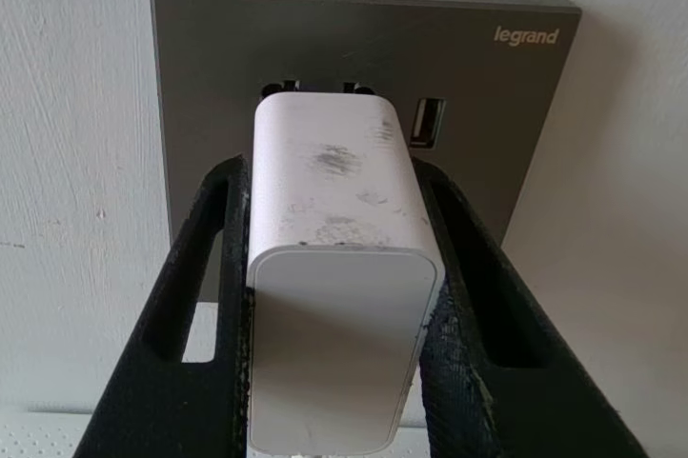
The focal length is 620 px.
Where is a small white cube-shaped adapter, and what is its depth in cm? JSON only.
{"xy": [345, 268], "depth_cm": 9.0}
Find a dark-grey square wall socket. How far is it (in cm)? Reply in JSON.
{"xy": [459, 54], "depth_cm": 12.3}
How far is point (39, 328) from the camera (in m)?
0.192
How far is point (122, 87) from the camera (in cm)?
14.0
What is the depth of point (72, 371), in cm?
20.5
